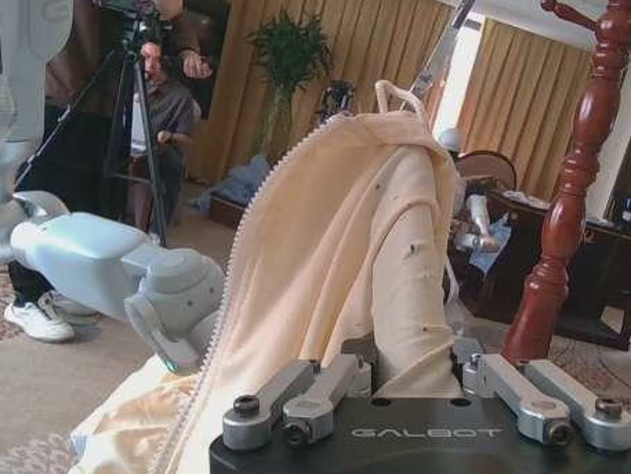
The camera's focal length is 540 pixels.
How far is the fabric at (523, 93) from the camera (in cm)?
511.7
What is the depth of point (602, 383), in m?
3.047
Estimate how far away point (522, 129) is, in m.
5.327
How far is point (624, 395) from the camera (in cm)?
295.5
